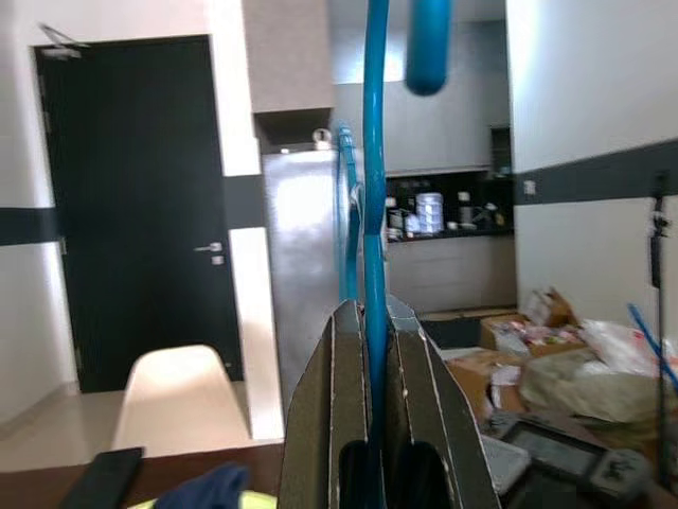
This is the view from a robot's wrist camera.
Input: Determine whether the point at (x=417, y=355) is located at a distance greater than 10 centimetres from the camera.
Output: no
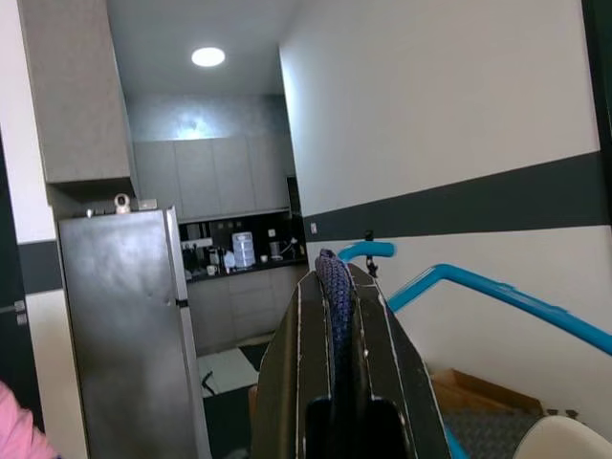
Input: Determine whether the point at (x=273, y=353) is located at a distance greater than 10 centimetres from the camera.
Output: no
